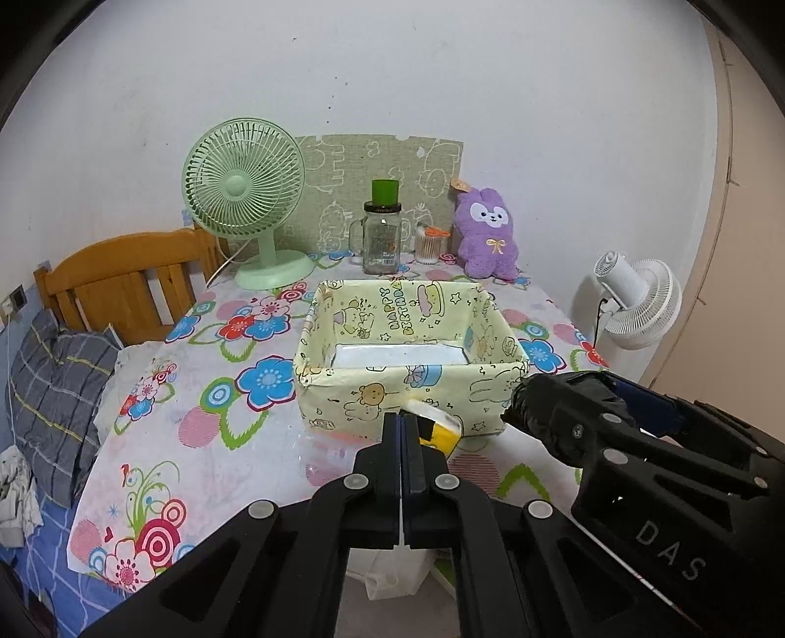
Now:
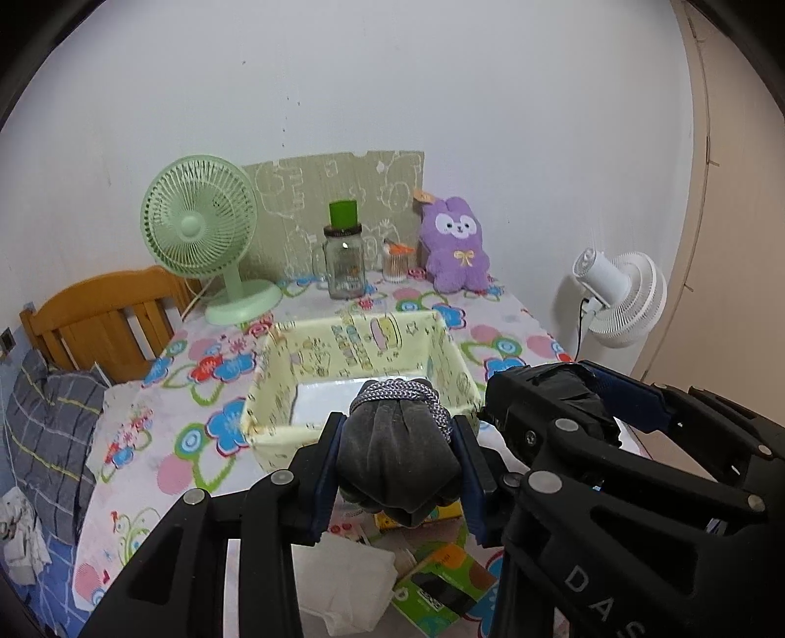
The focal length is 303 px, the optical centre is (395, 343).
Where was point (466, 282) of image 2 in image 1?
[495, 270]
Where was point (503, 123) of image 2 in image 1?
[539, 124]
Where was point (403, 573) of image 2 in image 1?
hidden
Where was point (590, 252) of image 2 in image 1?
[612, 254]
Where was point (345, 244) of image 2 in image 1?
[383, 221]
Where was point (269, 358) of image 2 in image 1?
[318, 310]
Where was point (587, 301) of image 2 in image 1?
[605, 301]
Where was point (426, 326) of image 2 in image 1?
[468, 298]
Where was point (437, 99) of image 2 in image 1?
[479, 95]
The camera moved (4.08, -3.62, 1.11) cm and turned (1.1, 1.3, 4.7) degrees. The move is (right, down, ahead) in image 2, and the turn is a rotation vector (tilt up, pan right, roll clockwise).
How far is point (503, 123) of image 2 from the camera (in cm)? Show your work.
Same point in image 1: (539, 124)
Lens distortion: too large to triangulate
Estimated depth ~ 53.5 cm
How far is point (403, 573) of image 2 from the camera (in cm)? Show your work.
Same point in image 1: hidden, so can't triangulate
Estimated depth ~ 18.8 cm
